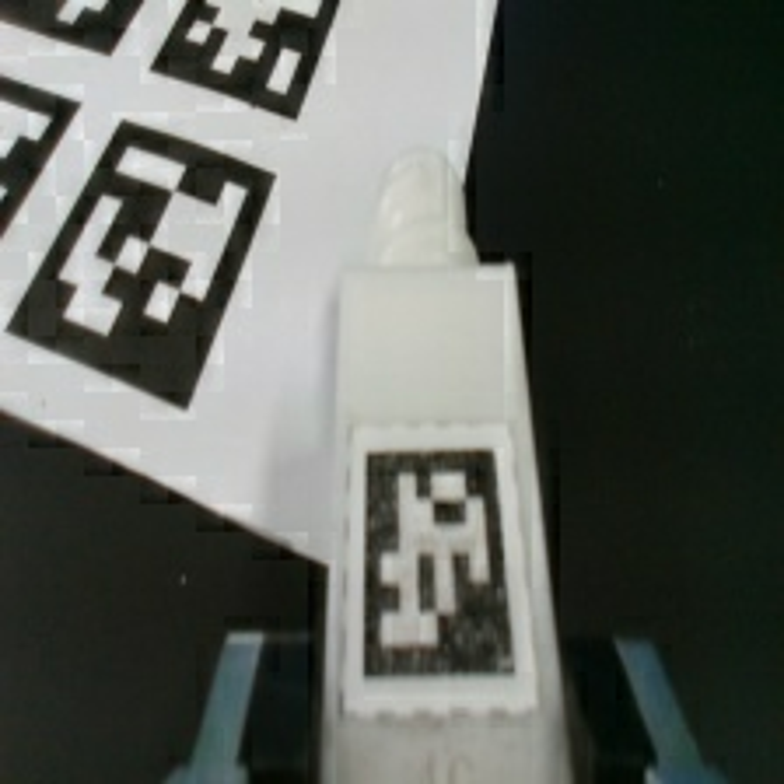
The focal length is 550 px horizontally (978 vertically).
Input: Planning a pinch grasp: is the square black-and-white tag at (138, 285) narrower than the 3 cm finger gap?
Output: no
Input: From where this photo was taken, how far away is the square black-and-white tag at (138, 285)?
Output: Around 13.6 cm.
